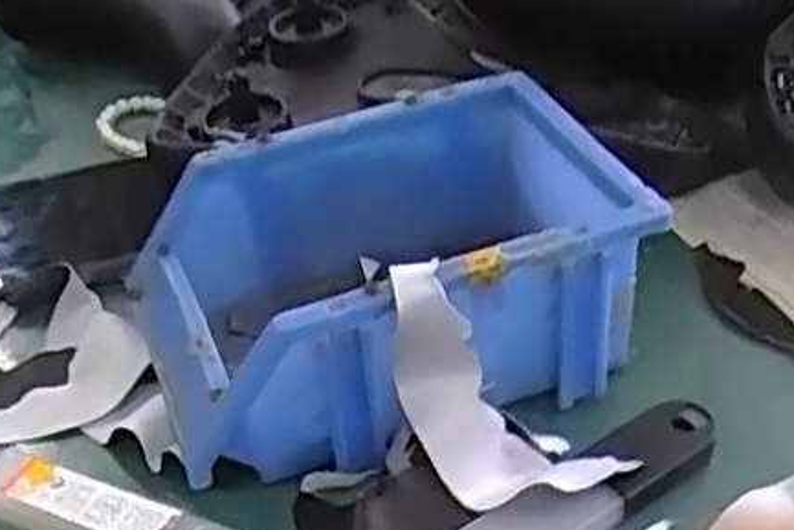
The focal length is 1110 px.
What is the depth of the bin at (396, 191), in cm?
42.4
